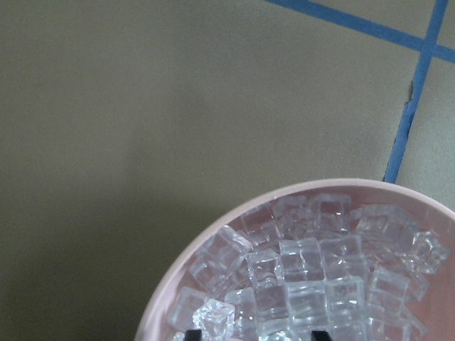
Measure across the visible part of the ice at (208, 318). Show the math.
True span ≈ 2.5 cm
Endpoints: (192, 317), (233, 321)
Apparent span = √((233 − 192)² + (321 − 317)²) = 41 px
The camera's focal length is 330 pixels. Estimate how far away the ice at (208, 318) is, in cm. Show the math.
Distance = focal length × true span / apparent span = 330 × 2.5 / 41 = 20.1 cm
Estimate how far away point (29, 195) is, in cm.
23.7
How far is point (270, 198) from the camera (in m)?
0.152
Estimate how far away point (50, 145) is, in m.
0.236
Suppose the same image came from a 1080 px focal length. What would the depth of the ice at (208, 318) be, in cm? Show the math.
Distance = focal length × true span / apparent span = 1080 × 2.5 / 41 = 65.9 cm
